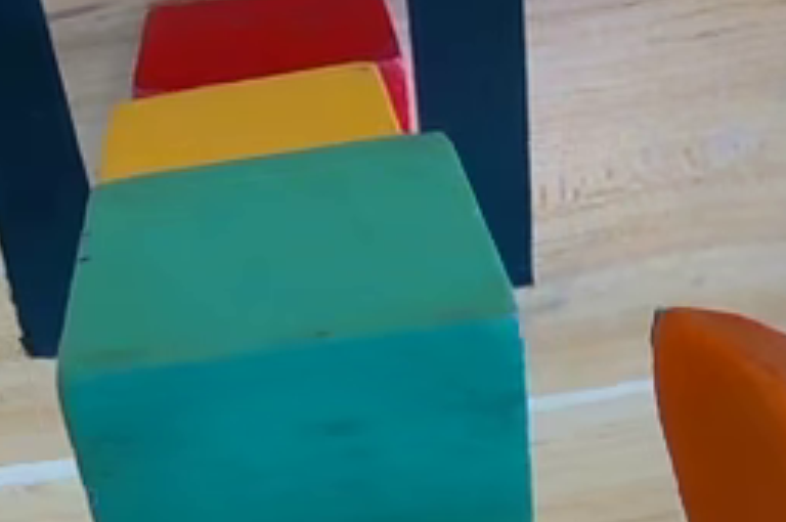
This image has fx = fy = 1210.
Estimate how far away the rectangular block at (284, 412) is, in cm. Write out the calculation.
Real size ≈ 4.1 cm
Opposite edges: (71, 435), (523, 387)
Size in pixels = √((523 − 71)² + (435 − 387)²) = 455 px
Distance = focal length × real size ÷ size in pixels = 1210 × 4.1 ÷ 455 = 10.9 cm
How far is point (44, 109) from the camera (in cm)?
21.8
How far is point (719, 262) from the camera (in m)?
0.234
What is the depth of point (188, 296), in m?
0.113
